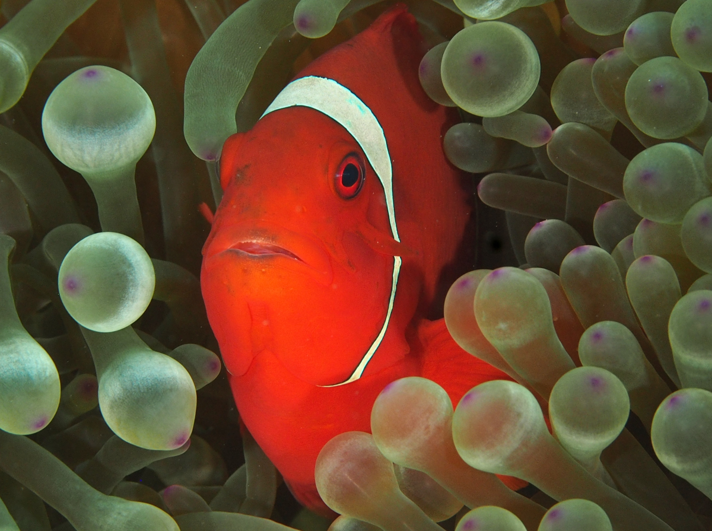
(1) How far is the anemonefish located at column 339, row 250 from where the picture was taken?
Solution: The camera sees the anemonefish located at column 339, row 250 at a depth of 12.9 cm.
